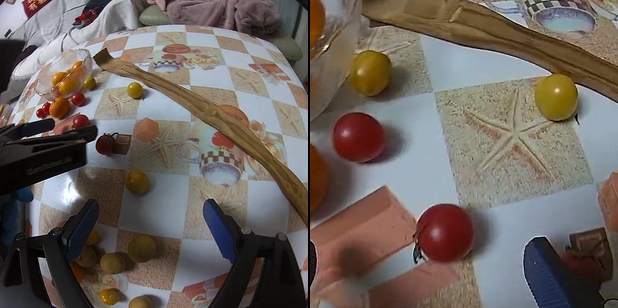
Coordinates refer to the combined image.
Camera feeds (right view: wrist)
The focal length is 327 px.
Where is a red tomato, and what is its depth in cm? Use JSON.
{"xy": [445, 232], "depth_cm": 11.7}
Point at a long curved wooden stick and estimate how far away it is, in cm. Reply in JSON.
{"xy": [584, 56], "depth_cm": 15.8}
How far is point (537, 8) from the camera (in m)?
0.185
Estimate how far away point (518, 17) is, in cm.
18.2
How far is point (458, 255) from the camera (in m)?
0.119
